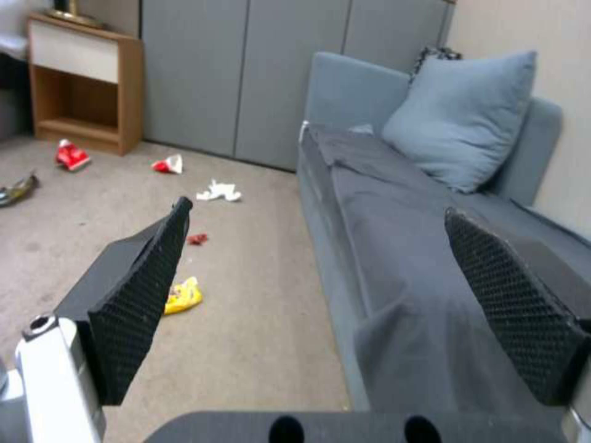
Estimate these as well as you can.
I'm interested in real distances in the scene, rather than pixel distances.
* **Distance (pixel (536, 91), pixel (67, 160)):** 1.837 m.
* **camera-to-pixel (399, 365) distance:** 0.464 m.
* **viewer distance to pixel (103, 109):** 1.627 m.
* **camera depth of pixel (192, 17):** 1.607 m.
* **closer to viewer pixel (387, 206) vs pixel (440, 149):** Pixel (387, 206).
